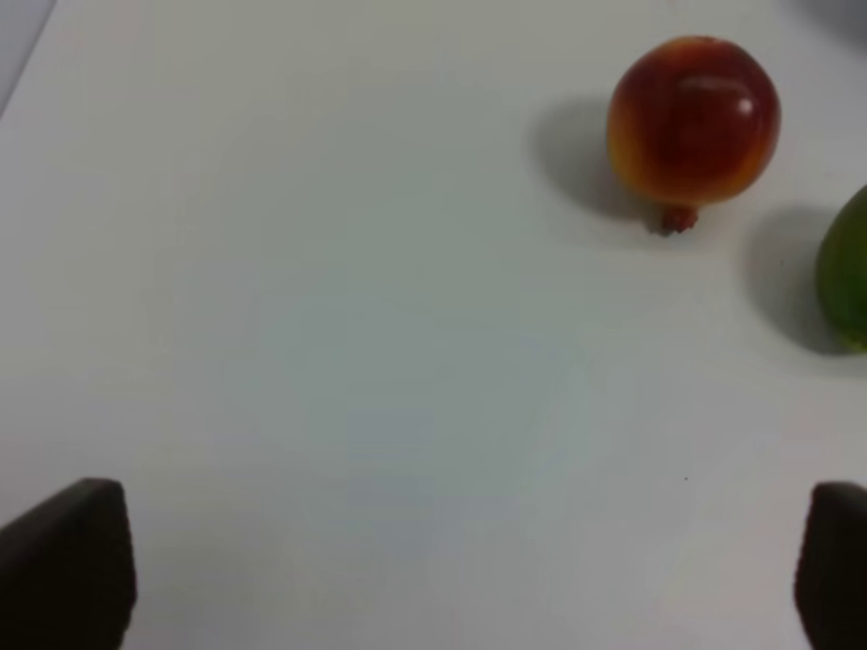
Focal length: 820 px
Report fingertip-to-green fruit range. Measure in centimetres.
29.6
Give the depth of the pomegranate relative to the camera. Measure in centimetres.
37.1
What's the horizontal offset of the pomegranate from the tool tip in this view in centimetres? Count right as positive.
11.1
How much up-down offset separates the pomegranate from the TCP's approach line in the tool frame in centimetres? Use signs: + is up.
1.7
